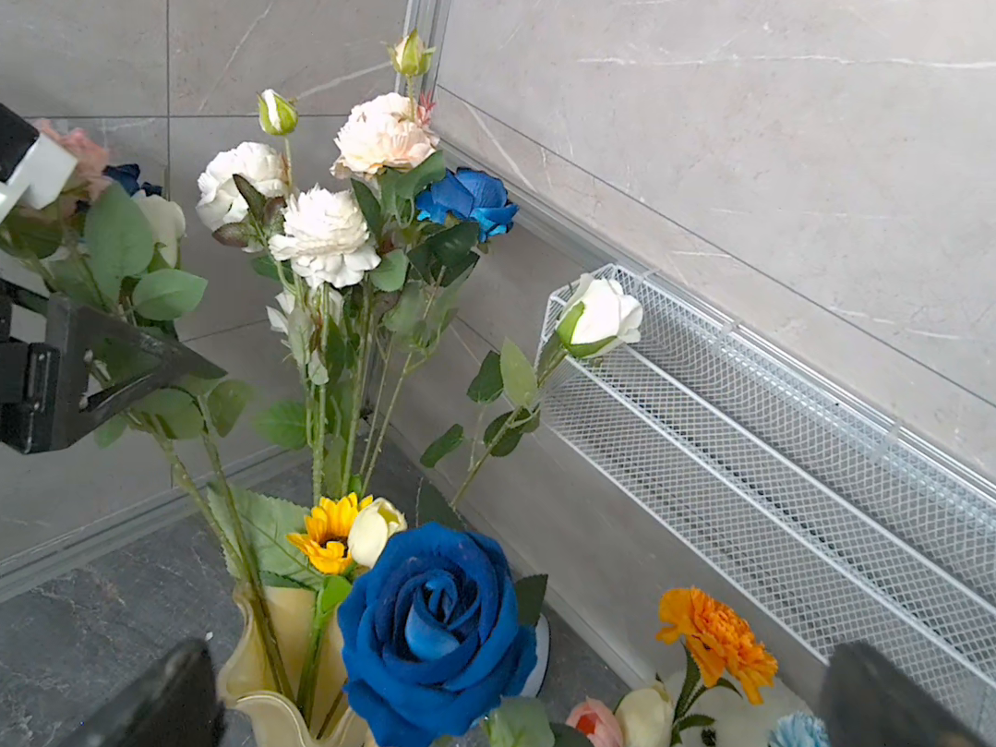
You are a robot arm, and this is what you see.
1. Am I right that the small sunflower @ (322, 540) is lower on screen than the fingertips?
No.
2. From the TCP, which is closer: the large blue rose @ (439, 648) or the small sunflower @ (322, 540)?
The large blue rose.
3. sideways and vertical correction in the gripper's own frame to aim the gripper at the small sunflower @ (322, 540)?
Left 16.0 cm, then down 25.9 cm.
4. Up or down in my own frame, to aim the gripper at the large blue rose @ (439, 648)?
Down.
